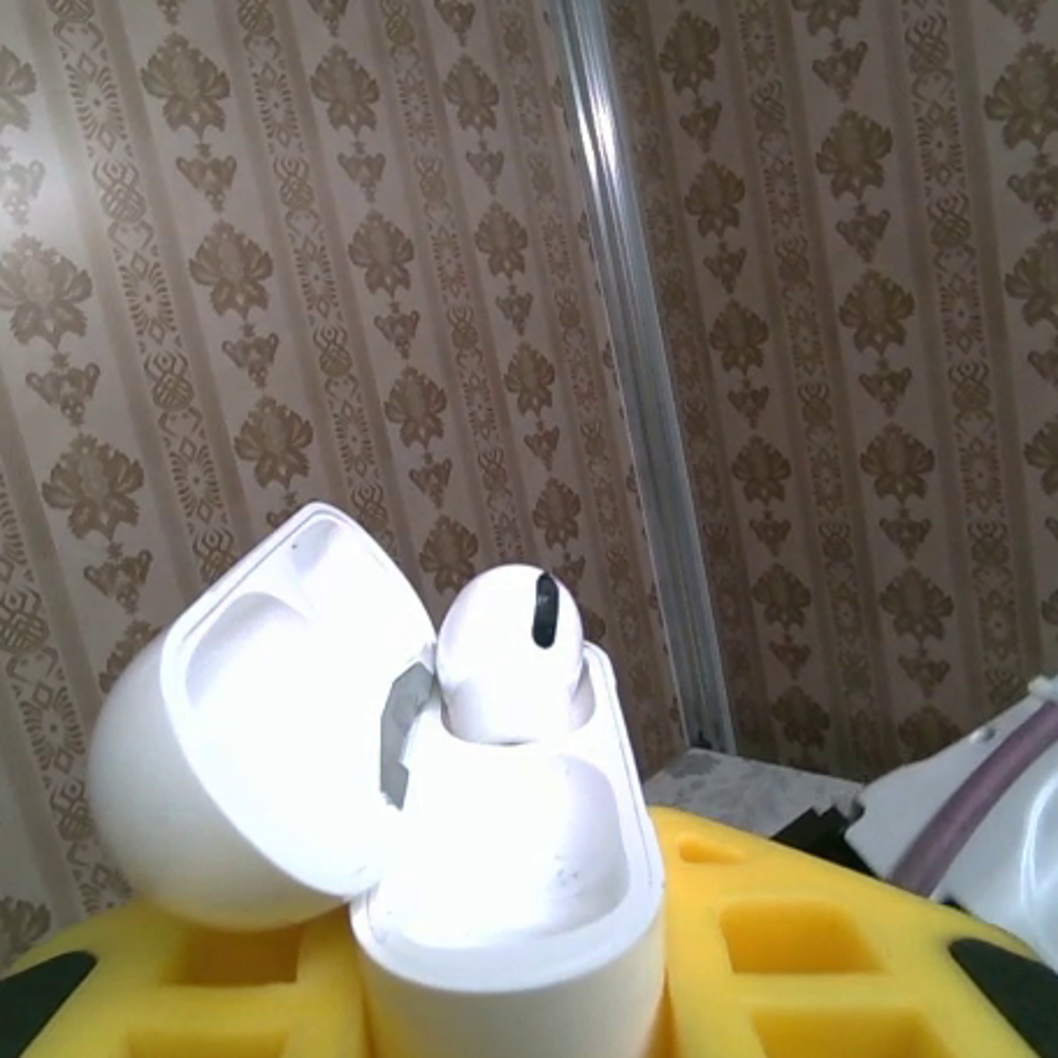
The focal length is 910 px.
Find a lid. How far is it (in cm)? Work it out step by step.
Position in the image: (281, 664)
Opposite edges: (231, 572), (395, 822)
Size in the image = sqrt((395 - 231)**2 + (822 - 572)**2) = 299 px
Real size ~ 2.3 cm
Distance from the camera = focal length * real size / size in the image = 910 * 2.3 / 299 = 7.0 cm
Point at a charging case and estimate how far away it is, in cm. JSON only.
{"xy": [499, 873], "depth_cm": 6.4}
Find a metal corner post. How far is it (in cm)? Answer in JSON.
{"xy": [576, 3], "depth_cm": 90.0}
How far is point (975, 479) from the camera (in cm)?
75.9
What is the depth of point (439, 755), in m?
0.074
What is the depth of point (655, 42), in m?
0.867
